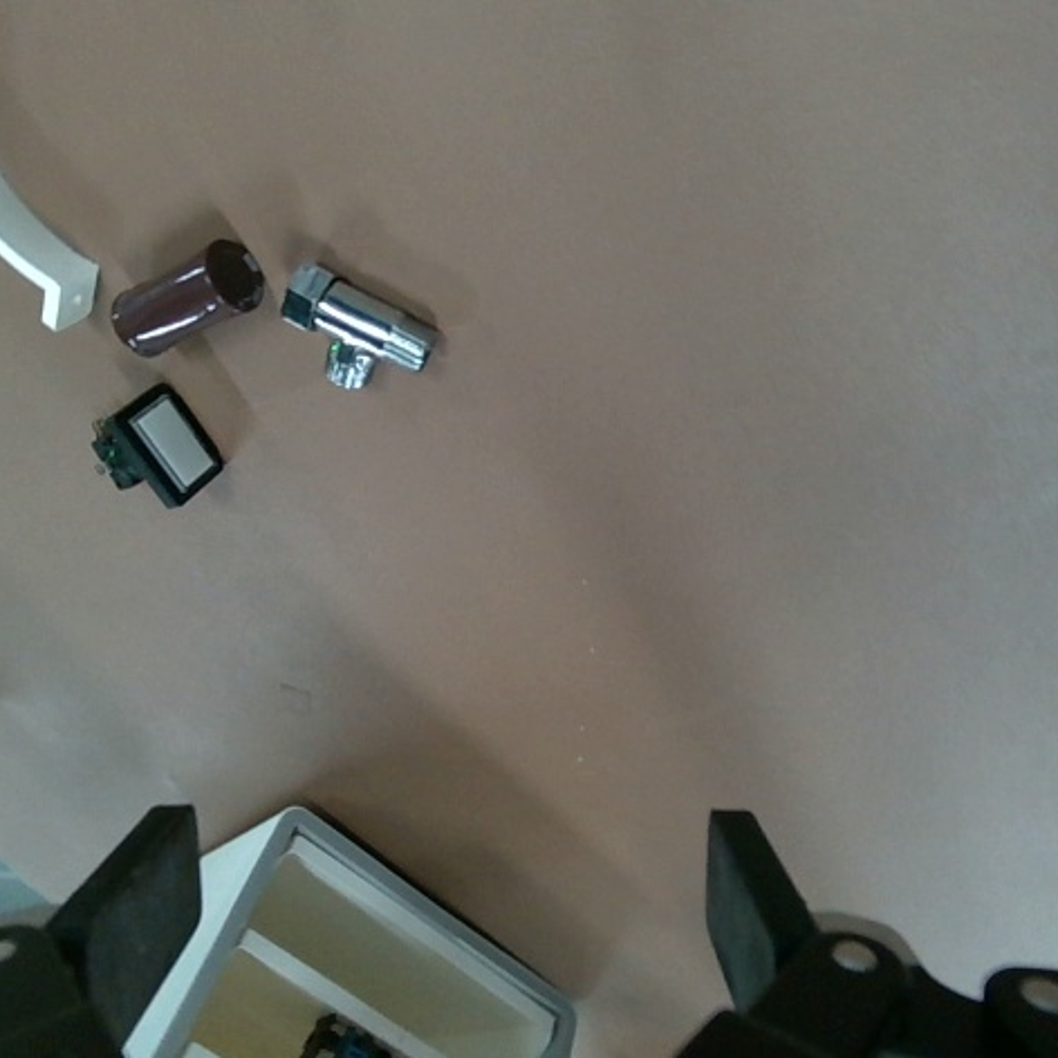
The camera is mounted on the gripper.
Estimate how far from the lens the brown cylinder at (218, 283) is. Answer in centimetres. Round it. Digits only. 33
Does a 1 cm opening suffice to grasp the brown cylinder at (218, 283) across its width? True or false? false
